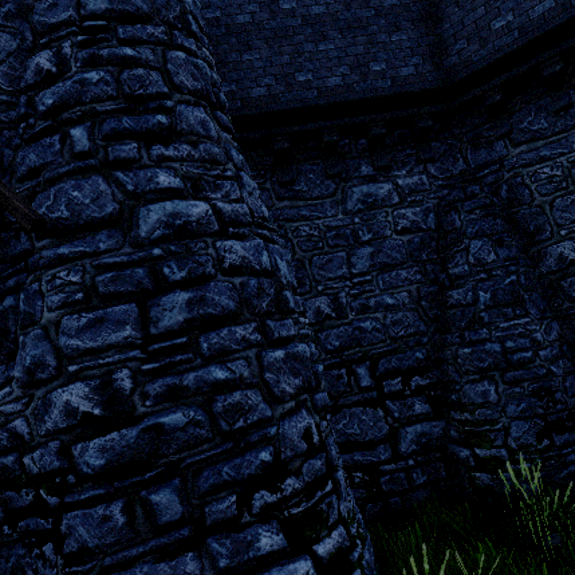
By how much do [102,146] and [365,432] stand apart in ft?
21.5

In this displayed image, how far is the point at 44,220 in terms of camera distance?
412cm

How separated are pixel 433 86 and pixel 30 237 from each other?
7.97 metres

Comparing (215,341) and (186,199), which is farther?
(186,199)

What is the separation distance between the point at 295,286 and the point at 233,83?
16.2ft

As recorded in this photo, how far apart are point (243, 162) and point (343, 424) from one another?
5132mm

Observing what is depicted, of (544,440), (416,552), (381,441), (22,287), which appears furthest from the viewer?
(381,441)

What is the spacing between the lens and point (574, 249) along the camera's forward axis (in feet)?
26.9

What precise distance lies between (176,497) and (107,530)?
0.69 m

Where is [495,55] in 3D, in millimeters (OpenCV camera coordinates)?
(3912, -4291, 8719)

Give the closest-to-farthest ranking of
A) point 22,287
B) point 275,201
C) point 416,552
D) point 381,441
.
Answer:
point 22,287, point 416,552, point 381,441, point 275,201

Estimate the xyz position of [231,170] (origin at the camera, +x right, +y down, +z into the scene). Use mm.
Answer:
(-754, -1496, 5908)

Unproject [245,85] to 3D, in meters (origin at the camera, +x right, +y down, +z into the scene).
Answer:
(-0.81, -3.82, 8.80)

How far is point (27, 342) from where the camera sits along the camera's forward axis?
447cm

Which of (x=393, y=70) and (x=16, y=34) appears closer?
(x=16, y=34)

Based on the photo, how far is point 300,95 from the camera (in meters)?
8.88

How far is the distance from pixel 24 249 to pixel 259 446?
11.3ft

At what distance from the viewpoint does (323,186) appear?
9.10 metres

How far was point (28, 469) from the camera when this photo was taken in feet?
13.8

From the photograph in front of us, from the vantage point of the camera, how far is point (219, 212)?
532 centimetres

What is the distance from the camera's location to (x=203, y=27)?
689 cm

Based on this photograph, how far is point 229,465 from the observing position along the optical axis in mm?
4305

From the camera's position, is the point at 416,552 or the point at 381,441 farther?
the point at 381,441
